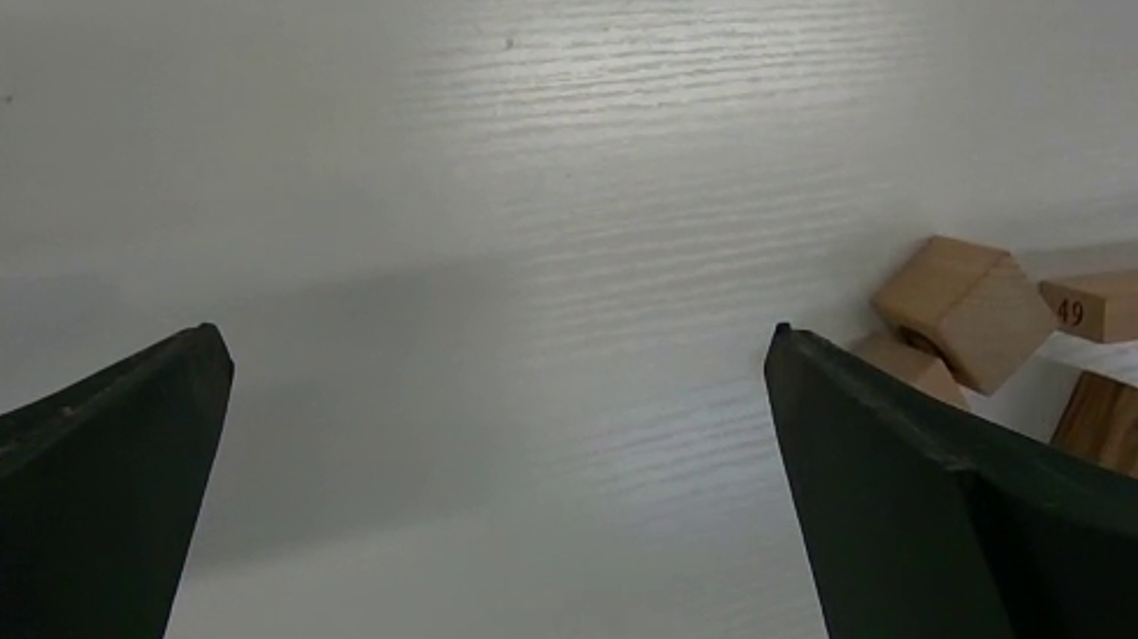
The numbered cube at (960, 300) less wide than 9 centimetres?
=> yes
